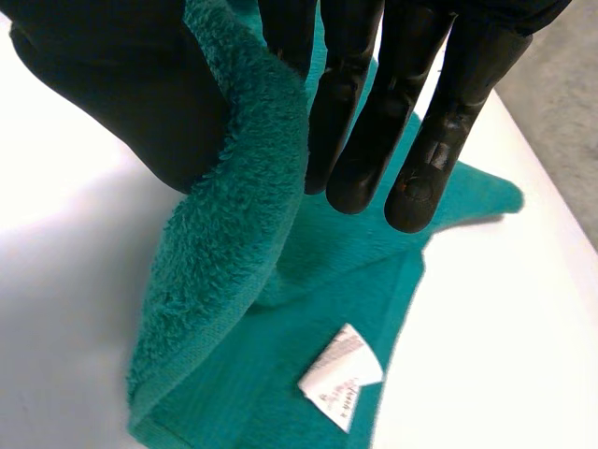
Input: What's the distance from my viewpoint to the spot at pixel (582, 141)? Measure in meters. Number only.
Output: 0.554
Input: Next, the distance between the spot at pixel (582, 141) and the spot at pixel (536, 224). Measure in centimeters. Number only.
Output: 18.1
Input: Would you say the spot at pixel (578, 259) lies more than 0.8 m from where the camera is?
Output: Nope
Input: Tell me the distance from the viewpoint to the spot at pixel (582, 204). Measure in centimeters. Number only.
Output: 56.9
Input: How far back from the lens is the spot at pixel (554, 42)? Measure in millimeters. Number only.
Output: 554
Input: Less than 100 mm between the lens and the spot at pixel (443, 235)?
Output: Nope
